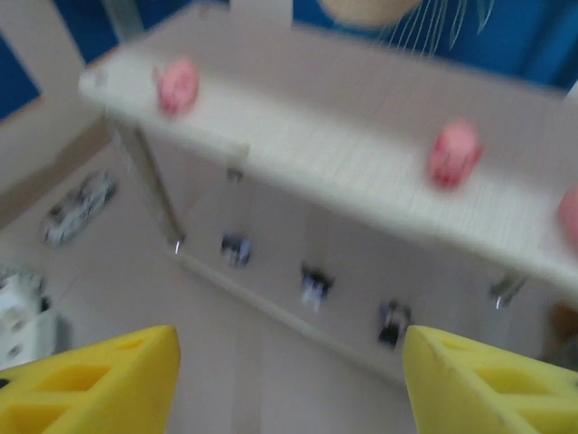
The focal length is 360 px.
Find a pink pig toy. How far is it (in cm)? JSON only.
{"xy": [456, 153], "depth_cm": 23.2}
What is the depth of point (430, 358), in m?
0.078
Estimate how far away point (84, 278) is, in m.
0.592
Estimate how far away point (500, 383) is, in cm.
7.2
